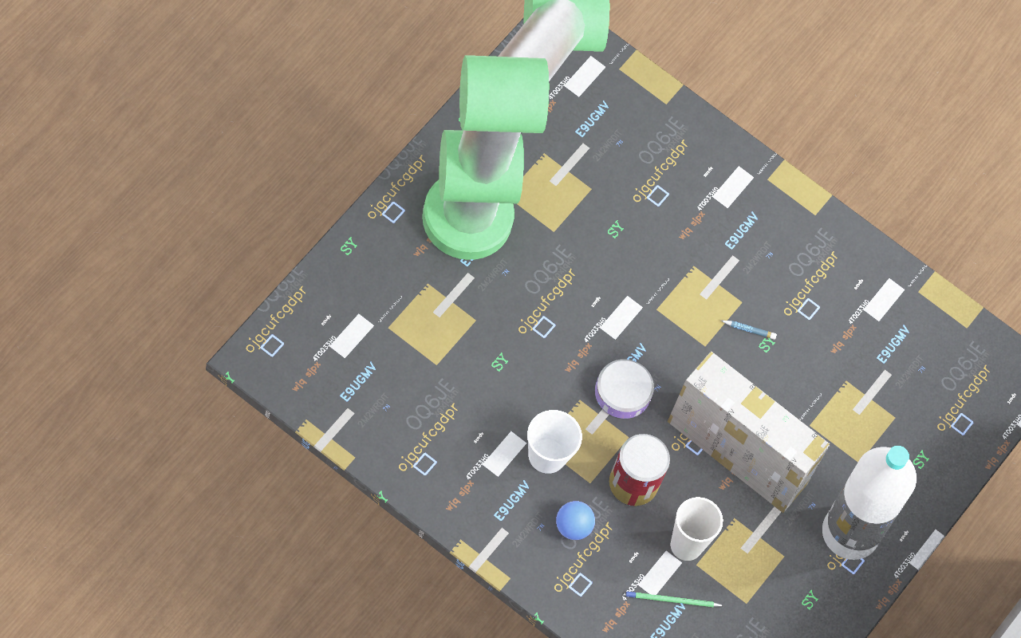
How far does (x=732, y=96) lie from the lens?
6.110 metres

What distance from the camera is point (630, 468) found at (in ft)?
16.481

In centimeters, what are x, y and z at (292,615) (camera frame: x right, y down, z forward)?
(-35.4, 48.1, 562.5)

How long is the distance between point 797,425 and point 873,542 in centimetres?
21.4

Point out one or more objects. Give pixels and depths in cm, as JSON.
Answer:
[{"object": "ball", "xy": [575, 520], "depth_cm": 504.0}]

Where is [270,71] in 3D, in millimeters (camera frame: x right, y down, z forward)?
(-416, -430, 6016)

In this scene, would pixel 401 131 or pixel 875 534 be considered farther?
pixel 401 131

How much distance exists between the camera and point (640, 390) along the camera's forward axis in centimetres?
515.7

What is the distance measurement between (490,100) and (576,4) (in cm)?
32.5

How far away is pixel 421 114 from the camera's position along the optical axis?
601.9 centimetres

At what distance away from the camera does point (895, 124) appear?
20.107ft

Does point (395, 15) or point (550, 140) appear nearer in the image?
point (550, 140)

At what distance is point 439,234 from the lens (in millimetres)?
5218

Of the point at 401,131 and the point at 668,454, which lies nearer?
the point at 668,454

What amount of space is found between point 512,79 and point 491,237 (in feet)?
1.547

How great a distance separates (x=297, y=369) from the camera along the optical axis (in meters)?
5.139

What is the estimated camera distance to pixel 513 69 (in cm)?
481.3

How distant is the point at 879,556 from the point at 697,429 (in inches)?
12.95
